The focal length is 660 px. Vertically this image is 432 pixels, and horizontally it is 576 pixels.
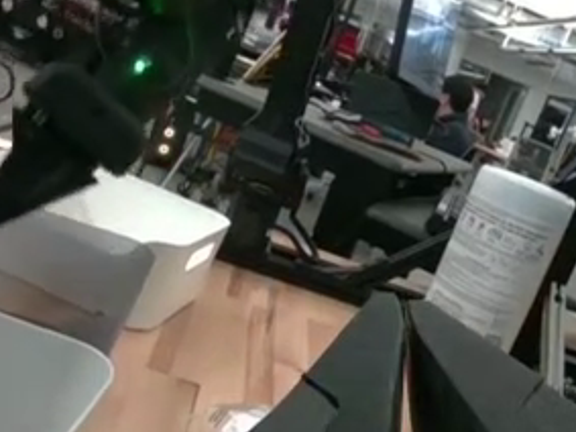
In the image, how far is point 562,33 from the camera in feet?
14.65

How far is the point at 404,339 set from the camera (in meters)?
0.09

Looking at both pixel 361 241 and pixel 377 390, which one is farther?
pixel 361 241

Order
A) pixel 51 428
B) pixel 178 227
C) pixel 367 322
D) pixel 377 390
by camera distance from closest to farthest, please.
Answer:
pixel 377 390 < pixel 367 322 < pixel 51 428 < pixel 178 227

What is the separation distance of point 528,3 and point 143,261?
15.444ft

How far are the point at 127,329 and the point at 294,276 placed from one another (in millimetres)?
282

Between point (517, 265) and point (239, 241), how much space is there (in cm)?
33.7

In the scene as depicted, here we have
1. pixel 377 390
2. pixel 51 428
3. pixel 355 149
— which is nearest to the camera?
pixel 377 390

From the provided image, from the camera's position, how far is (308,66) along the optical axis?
714mm

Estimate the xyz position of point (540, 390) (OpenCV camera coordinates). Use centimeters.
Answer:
(2.8, 1.9, 7.1)

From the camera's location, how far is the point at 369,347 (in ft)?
0.28

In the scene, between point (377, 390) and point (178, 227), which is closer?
point (377, 390)

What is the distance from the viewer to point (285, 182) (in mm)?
778

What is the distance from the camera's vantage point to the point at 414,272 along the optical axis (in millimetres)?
944

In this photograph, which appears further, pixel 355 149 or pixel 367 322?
pixel 355 149

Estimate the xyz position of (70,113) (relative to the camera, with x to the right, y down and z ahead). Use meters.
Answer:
(-0.122, -0.058, 0.382)

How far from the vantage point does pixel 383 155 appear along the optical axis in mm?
1185

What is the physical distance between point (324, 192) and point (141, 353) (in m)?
0.65

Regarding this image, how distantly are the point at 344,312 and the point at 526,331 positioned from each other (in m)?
0.22

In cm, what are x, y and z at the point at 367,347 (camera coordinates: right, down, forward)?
(1.1, 1.7, 8.5)

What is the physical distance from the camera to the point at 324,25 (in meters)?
0.69

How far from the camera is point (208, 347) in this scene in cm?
60.1

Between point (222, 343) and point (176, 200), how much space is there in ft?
0.54
